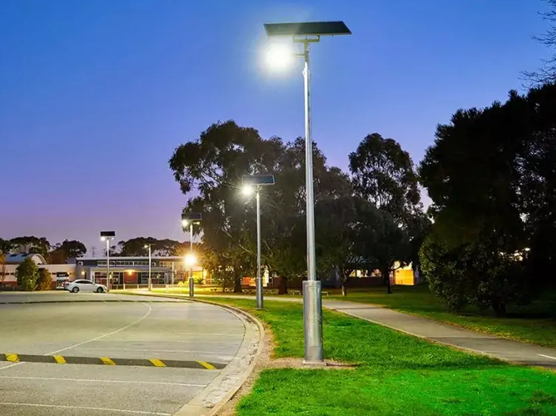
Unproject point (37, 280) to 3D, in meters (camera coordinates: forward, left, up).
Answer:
(70.02, 26.82, -8.08)

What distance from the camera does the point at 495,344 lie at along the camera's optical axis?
1585cm

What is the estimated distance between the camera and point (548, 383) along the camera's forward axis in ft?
31.5

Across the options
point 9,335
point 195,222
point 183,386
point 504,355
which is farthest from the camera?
point 195,222

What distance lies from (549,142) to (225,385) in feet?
63.3

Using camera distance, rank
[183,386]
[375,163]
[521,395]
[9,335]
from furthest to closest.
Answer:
[375,163]
[9,335]
[183,386]
[521,395]

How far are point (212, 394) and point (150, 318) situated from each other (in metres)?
17.2

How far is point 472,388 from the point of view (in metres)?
9.16

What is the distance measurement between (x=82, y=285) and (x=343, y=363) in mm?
54772

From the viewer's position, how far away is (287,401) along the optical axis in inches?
324

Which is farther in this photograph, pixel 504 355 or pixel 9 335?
pixel 9 335

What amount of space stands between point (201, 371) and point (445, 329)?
10.9m

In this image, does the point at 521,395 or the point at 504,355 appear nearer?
the point at 521,395

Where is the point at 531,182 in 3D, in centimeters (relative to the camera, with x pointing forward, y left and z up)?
(2508, -998, 99)

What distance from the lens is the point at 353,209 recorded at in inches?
2090

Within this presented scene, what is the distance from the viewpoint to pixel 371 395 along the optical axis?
8.58 m

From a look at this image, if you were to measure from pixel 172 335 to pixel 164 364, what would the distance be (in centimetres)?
632

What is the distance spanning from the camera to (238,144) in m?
59.8

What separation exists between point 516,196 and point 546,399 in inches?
708

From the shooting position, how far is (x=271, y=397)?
8.59 m

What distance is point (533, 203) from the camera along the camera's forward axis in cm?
2509

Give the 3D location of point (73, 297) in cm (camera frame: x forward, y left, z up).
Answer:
(4786, 1553, -682)

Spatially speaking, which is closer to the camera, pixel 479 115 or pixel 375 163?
pixel 479 115
